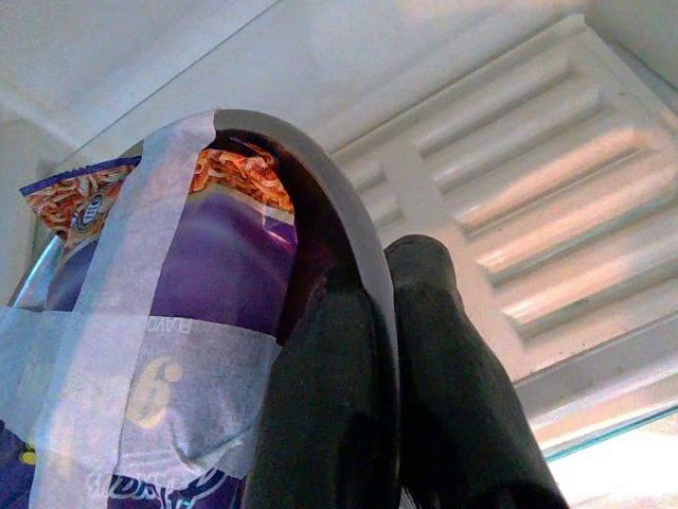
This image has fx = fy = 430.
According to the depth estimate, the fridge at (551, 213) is twenty-three centimetres from the camera.
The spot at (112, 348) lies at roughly ten centimetres from the camera.
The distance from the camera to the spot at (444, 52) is twenty-seven centimetres.
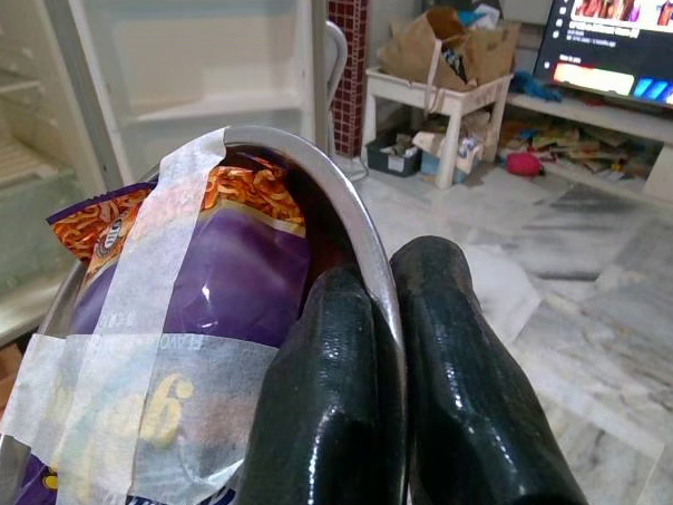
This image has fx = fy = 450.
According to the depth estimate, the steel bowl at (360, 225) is ten centimetres from the camera.
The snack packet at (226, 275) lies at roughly eleven centimetres from the camera.
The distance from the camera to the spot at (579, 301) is one hundred twenty-five centimetres.
